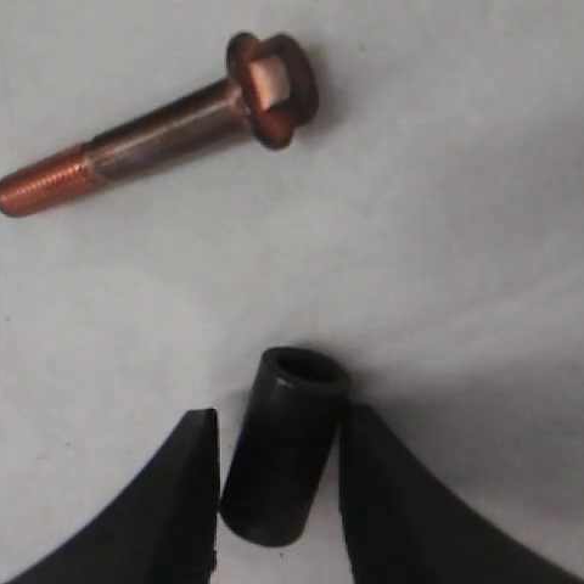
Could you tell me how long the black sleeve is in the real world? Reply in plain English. In real life, the black sleeve is about 0.037 metres long.
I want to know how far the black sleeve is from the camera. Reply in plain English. The camera's distance to the black sleeve comes out to 0.108 metres.
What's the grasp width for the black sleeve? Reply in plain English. The black sleeve measures 0.017 metres across.
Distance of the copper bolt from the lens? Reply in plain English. Looking through the camera, the copper bolt is about 0.109 metres away.
